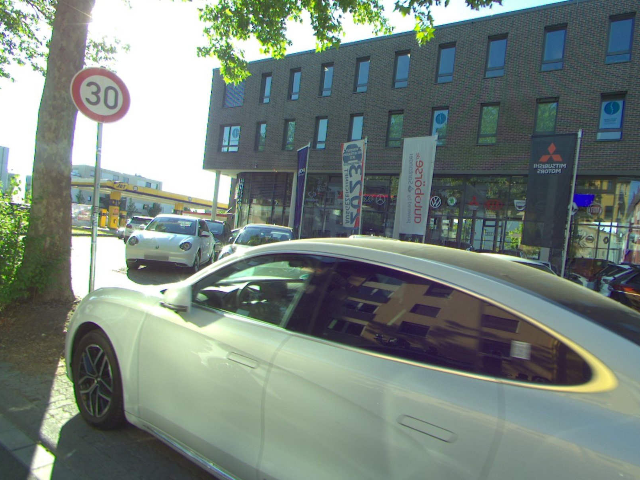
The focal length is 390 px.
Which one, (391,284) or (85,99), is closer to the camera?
(391,284)

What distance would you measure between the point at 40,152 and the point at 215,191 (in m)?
25.2

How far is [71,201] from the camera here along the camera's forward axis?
4.95 metres

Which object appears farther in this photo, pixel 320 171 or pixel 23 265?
pixel 320 171

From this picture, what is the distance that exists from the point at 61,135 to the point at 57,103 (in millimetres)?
383

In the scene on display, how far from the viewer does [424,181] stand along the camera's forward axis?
53.4 ft

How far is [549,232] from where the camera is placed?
13554 mm

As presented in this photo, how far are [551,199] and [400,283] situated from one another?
46.7 ft

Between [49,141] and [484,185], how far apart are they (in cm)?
2207

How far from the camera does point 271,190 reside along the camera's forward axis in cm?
2756

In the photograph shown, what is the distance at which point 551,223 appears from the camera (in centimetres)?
1355

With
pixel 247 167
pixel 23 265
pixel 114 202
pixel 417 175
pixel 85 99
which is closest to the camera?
pixel 85 99

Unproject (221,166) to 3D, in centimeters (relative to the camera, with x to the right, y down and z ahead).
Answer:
(-708, -514, 2931)

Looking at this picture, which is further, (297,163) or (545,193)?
(297,163)

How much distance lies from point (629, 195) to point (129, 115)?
75.0 ft

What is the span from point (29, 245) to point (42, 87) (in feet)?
6.11

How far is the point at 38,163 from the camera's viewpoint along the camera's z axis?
5.25m

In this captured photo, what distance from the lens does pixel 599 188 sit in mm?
19147

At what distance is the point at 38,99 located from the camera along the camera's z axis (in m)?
5.07

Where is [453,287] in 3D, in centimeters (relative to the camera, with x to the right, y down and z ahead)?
(56, 19, 162)

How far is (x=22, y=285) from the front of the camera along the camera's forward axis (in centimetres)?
478

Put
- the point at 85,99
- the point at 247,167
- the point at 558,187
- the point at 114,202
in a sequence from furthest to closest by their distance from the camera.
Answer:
the point at 114,202 → the point at 247,167 → the point at 558,187 → the point at 85,99

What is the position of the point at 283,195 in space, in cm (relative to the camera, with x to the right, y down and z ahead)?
(-246, -286, 2691)
